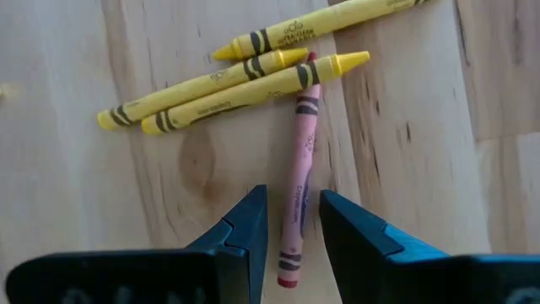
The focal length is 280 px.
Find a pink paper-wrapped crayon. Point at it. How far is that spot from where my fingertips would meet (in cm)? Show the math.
Where the fingertips would meet: pixel (301, 198), depth ≈ 10.9 cm
Pink paper-wrapped crayon: pixel (300, 186), depth ≈ 10.8 cm
Forward = object depth − fingertip depth = 10.8 − 10.9 = -0.1 cm
Right of the fingertips ≈ 0.0 cm
Down from the fingertips ≈ -0.5 cm
Total distance = √(forward² + right² + down²) = √((-0.1)² + 0.0² + (-0.5)²) = 0.5 cm
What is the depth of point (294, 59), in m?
0.108
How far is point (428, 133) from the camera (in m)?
0.103
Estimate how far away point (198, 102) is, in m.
0.112
